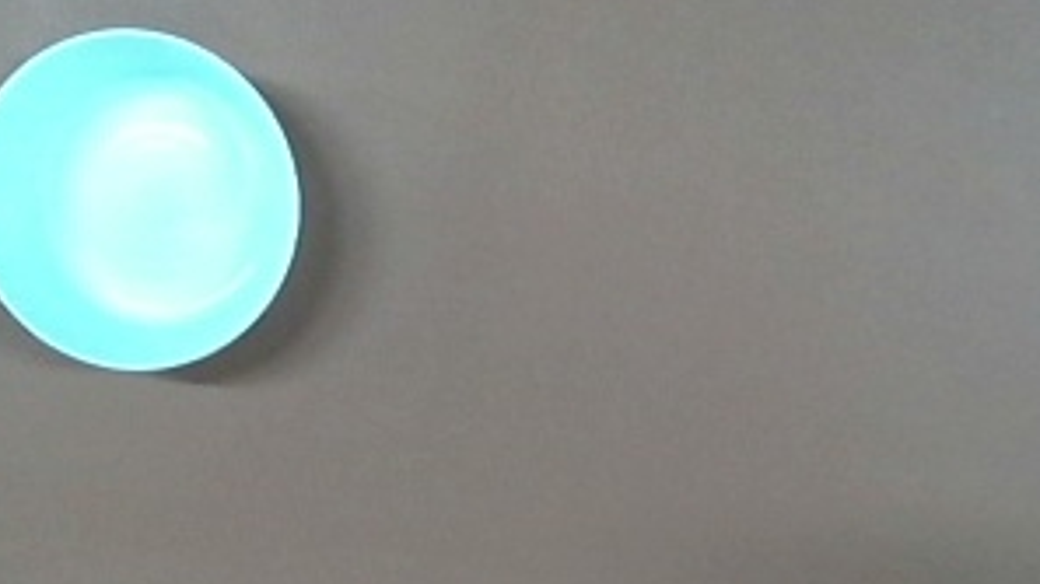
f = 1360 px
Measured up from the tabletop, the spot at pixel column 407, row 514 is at 0.0 cm.
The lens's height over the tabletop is 53.0 cm.
